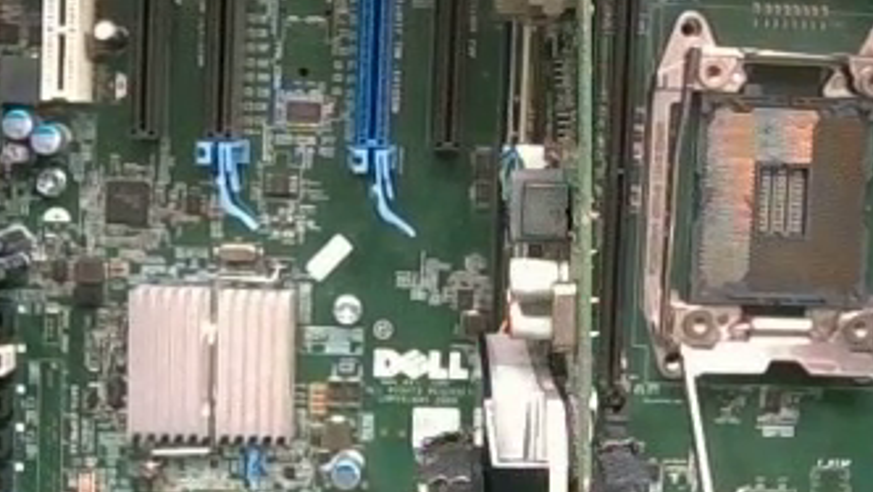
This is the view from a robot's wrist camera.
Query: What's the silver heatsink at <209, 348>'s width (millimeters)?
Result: 44 millimeters wide.
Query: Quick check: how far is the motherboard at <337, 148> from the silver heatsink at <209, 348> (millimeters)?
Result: Straight line: 65 millimeters.
